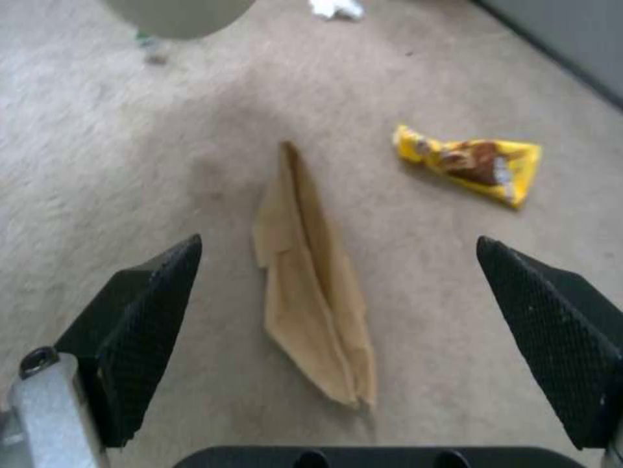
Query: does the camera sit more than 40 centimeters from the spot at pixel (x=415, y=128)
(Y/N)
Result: Y
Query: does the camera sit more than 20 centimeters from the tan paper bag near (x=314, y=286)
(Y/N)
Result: Y
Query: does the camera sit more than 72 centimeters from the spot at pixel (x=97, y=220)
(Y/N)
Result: N
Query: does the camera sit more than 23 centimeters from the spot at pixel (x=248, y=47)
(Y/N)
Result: Y
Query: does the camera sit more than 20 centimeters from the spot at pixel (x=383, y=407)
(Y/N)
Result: Y
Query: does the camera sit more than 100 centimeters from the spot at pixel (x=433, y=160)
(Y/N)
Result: N
